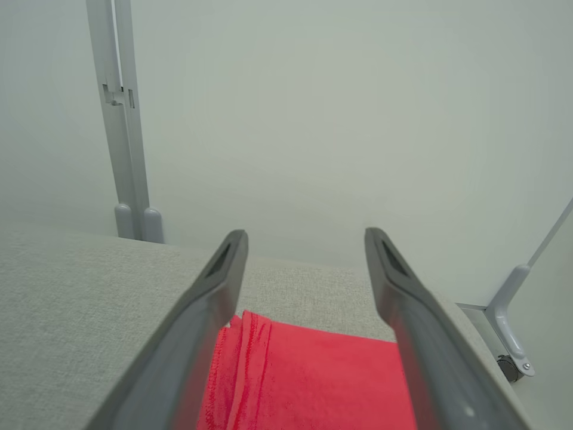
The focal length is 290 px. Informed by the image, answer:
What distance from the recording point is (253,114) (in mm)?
585

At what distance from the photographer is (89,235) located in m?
0.414

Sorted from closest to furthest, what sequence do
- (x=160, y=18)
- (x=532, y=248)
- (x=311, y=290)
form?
(x=311, y=290), (x=160, y=18), (x=532, y=248)

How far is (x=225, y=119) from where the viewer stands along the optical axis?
0.592 meters

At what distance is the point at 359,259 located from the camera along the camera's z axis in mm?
743

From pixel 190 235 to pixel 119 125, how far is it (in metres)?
0.290

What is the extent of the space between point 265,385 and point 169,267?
0.226 m

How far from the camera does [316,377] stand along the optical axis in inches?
8.31

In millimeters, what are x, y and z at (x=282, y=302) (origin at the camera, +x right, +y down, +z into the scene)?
(-5, 103, 347)

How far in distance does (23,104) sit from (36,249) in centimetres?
43.5

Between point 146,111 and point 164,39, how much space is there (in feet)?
0.467

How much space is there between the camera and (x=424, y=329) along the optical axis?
0.069 meters

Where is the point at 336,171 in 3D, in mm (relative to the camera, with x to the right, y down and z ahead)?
(110, -93, 631)

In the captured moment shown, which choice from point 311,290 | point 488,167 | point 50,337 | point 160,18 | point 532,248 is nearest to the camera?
point 50,337

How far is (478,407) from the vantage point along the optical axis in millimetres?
52

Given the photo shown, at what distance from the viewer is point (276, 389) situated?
19.9 cm

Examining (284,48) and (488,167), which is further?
(488,167)

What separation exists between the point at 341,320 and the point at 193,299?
0.290 m

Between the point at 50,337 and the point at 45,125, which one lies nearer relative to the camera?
the point at 50,337

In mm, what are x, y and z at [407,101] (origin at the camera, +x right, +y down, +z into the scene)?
(232, -216, 552)

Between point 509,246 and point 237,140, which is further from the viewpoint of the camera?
point 509,246

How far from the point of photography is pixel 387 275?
3.35 inches

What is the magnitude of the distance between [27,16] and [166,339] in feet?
2.455
